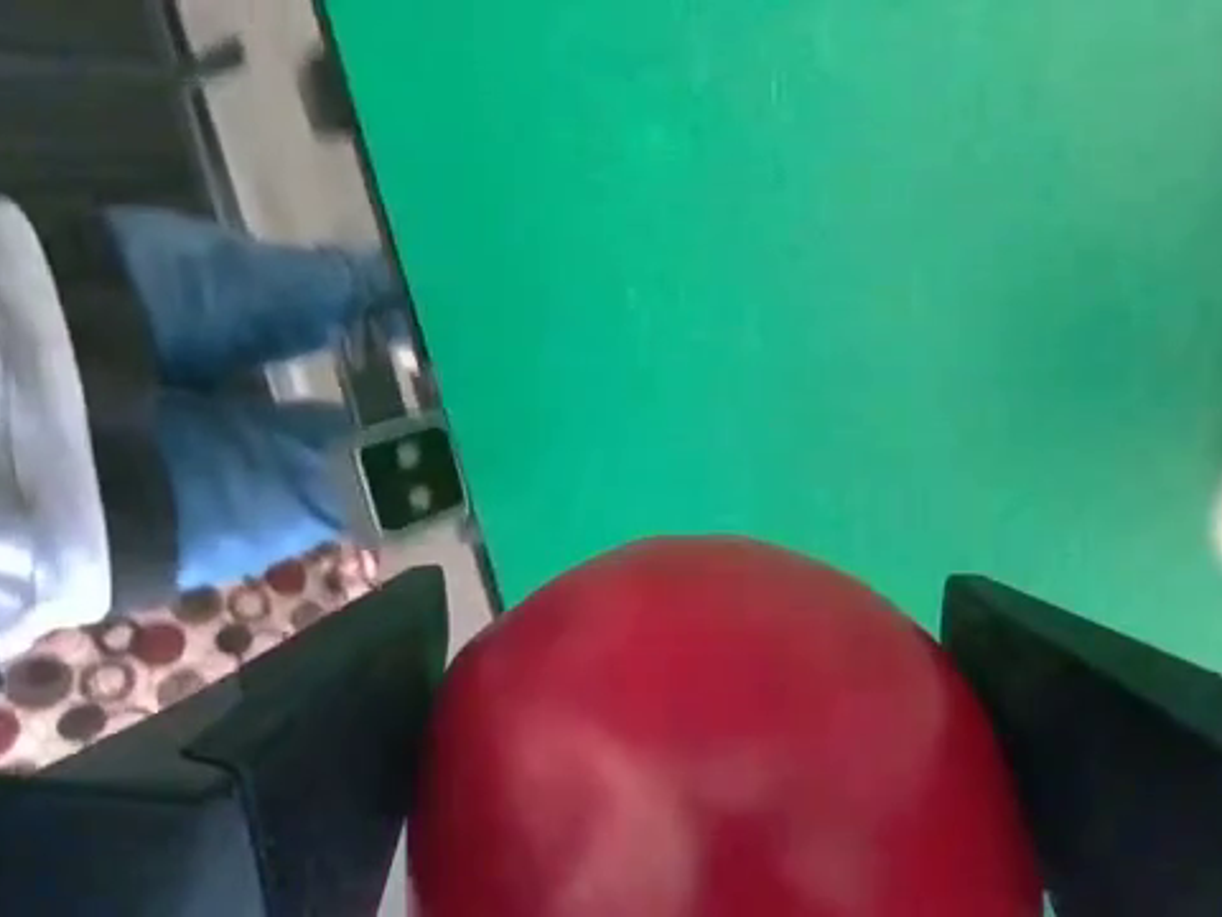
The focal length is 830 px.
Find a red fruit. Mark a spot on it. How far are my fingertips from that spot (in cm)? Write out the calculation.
Where the fingertips would meet: at (709, 606), depth ≈ 10.9 cm
Red fruit: at (714, 755), depth ≈ 6.8 cm
Ahead = object depth - fingertip depth = 6.8 - 10.9 = -4.1 cm
Right of the fingertips ≈ -0.4 cm
Down from the fingertips ≈ 0.5 cm
Total distance = √(ahead² + right² + down²) = √((-4.1)² + (-0.4)² + 0.5²) = 4.1 cm
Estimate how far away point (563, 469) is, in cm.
30.7
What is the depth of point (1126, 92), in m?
0.173
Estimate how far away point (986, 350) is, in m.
0.204
